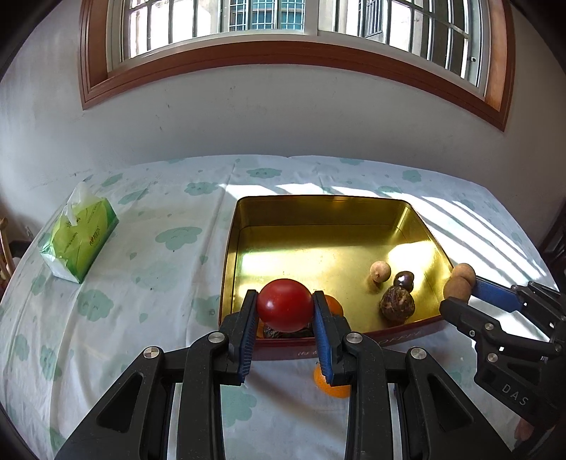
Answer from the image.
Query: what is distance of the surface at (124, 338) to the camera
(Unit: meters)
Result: 0.164 m
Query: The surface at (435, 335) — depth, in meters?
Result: 0.179 m
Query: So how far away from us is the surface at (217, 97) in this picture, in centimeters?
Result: 47.4 cm
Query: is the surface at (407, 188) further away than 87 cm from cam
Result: no
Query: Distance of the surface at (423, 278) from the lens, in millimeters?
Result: 234 mm
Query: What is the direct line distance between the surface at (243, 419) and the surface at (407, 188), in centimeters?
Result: 47.6 cm
